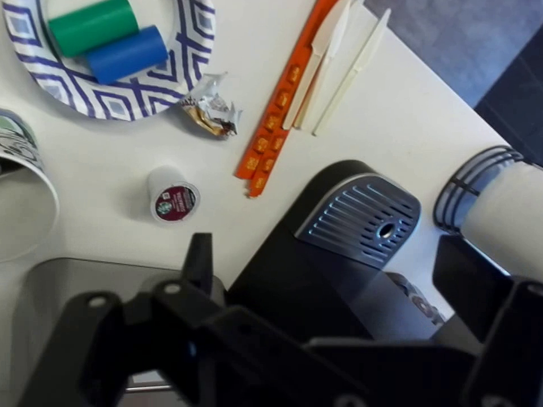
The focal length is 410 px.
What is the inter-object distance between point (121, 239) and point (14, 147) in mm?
189

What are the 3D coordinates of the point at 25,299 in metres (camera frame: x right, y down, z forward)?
(-0.246, 0.097, 0.401)

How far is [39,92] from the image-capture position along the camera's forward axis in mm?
320

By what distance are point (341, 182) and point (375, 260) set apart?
0.565 feet

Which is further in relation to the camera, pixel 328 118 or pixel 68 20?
pixel 328 118

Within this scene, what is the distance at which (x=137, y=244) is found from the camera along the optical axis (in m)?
0.447

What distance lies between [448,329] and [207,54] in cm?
35.4

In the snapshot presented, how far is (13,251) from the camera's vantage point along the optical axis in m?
0.274

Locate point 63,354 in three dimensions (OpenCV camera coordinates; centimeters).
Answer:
(-4.5, 3.2, 8.6)

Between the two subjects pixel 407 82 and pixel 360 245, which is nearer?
pixel 407 82

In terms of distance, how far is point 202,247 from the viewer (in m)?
0.141

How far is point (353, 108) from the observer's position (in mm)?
479

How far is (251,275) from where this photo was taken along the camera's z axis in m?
0.539

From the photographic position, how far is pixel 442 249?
0.159 m

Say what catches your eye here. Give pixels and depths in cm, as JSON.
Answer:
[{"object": "bin", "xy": [94, 282], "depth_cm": 40.5}]

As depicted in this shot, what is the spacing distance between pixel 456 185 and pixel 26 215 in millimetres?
569

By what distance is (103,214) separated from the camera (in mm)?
408

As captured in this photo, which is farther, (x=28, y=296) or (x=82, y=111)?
(x=28, y=296)
